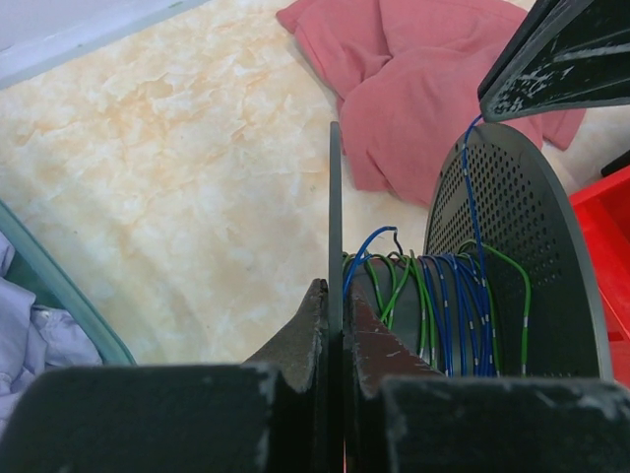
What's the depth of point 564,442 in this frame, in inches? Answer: 1.1in
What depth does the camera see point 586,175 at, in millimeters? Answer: 428mm
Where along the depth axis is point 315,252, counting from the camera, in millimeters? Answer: 409mm
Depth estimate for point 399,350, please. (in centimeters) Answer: 8.5cm
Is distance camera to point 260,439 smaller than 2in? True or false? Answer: true
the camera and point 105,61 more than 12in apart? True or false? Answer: true
